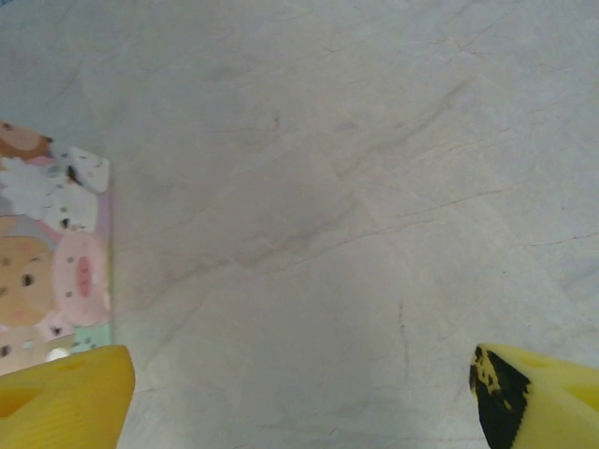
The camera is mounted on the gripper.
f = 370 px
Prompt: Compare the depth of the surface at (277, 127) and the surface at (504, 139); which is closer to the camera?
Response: The surface at (504, 139).

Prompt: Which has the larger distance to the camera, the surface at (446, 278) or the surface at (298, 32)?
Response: The surface at (298, 32).

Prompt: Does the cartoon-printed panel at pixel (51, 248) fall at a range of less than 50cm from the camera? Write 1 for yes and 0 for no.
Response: 1

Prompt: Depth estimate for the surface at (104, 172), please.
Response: ~31.4cm.

